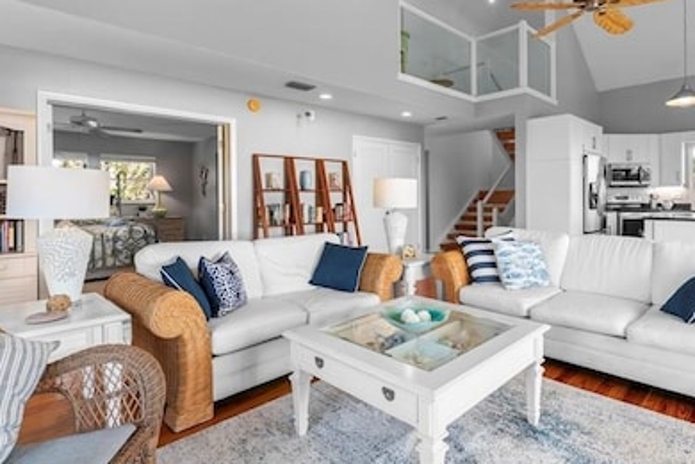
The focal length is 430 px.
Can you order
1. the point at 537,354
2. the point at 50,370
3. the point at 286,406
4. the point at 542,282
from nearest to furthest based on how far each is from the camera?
1. the point at 50,370
2. the point at 537,354
3. the point at 286,406
4. the point at 542,282

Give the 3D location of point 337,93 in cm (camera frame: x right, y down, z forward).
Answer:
(-7, -148, 447)

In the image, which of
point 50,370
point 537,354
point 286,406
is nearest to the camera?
point 50,370

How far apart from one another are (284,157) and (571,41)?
5.12 metres

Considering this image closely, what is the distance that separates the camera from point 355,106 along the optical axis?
5.09m

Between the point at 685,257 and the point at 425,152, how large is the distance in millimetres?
5041

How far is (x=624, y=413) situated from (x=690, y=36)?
6.59m

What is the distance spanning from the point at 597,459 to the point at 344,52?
3.72 meters

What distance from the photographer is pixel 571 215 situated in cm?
536

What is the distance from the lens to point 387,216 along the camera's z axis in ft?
12.8

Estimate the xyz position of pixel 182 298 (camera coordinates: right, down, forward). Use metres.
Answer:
(-0.81, 0.32, 2.39)

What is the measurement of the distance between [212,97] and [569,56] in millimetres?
5514

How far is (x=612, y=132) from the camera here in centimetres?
718

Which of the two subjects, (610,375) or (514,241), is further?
(514,241)

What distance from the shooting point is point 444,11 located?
6.71 m

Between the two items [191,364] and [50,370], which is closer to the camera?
[50,370]

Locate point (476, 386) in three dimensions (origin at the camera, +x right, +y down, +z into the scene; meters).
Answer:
(0.55, 0.63, 1.77)

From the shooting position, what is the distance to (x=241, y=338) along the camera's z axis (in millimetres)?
2653

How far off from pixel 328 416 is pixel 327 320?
2.15 ft

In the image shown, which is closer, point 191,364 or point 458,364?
point 458,364

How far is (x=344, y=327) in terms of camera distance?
7.52 feet

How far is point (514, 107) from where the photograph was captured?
557 cm

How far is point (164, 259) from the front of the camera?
117 inches
